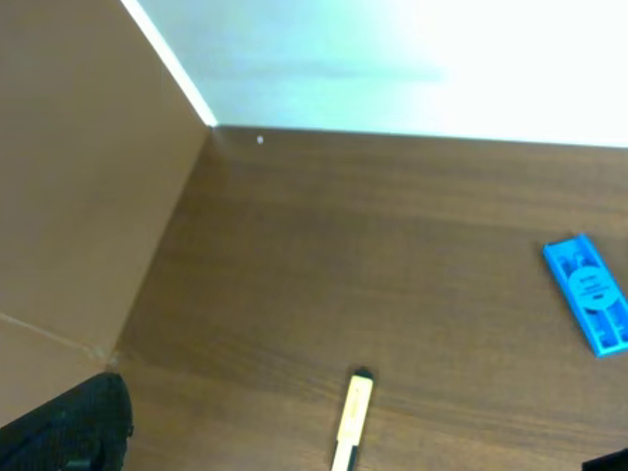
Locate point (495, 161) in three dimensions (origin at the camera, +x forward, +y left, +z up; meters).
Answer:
(0.664, -0.271, 0.110)

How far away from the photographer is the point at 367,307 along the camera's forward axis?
610 mm

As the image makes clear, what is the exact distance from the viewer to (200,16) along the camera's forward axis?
0.638 m

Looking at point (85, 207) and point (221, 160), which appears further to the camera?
point (221, 160)

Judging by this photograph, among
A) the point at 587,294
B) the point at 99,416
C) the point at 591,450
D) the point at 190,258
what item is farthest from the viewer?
the point at 190,258

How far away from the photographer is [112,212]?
2.155ft

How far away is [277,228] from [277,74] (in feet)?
0.762

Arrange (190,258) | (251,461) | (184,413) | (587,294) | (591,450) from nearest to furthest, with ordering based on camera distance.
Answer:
1. (591,450)
2. (587,294)
3. (251,461)
4. (184,413)
5. (190,258)

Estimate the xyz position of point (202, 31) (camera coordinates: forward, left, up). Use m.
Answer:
(0.660, 0.156, 0.289)

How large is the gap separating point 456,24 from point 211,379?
0.545 metres

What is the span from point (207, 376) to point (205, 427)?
64mm

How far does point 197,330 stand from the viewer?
66.2 cm

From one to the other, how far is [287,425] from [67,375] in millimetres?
292

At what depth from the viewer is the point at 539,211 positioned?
609 mm

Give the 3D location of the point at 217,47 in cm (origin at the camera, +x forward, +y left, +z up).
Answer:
(68.0, 14.0, 27.6)

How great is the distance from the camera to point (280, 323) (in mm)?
634

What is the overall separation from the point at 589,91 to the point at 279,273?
0.480 m

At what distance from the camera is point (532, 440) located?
0.486 meters

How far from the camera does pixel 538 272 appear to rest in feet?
1.875

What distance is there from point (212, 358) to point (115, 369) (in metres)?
0.148

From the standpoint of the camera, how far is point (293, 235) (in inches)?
27.40

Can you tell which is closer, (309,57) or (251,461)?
(251,461)

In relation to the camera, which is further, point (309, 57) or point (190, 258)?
point (190, 258)
